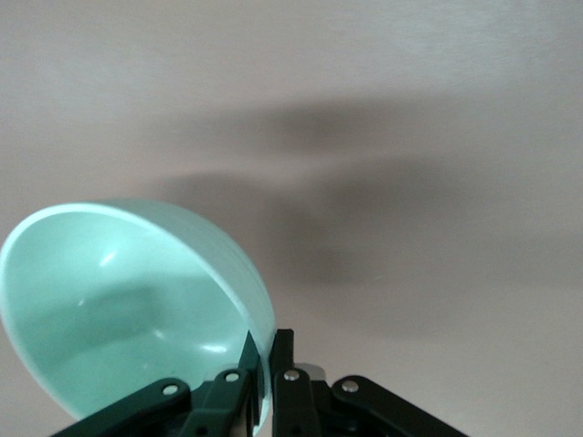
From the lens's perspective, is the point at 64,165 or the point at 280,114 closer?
the point at 280,114

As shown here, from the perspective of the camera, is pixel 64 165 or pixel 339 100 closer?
pixel 339 100

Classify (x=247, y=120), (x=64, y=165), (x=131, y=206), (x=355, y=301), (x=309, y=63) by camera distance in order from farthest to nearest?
(x=64, y=165)
(x=355, y=301)
(x=247, y=120)
(x=309, y=63)
(x=131, y=206)

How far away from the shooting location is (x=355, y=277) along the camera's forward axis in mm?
249

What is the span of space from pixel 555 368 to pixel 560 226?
10.4cm

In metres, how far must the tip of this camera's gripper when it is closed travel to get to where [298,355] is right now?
0.134

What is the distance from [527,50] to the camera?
180mm

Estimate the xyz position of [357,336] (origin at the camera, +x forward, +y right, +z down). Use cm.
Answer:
(26.6, 4.8, 8.8)

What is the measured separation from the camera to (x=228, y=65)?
0.220 m

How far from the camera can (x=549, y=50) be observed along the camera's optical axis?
0.177m

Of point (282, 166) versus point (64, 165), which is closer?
point (282, 166)

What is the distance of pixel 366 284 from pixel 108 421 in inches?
7.28

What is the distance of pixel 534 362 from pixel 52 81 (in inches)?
15.62

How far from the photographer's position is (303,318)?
273mm

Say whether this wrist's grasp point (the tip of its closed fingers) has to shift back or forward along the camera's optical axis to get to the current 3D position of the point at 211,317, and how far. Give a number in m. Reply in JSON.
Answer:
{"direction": "forward", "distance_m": 0.034}

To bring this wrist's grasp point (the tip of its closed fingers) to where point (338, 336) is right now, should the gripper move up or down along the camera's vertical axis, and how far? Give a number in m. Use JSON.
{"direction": "down", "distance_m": 0.030}

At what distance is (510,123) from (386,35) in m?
0.084

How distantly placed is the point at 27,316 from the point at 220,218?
0.132 metres

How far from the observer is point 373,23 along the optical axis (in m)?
0.192

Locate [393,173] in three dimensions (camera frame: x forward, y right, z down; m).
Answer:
(0.219, 0.062, -0.029)

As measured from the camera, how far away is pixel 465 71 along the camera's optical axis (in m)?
0.190

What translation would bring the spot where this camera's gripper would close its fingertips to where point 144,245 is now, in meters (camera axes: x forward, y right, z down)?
(0.018, -0.067, -0.047)

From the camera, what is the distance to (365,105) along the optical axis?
0.685ft

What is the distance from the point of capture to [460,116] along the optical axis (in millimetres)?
198

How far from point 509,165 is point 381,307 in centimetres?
12.4

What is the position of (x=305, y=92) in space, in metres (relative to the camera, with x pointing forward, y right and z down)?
(0.215, 0.007, -0.078)

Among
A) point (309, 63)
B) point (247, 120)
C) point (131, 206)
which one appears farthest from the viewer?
point (247, 120)
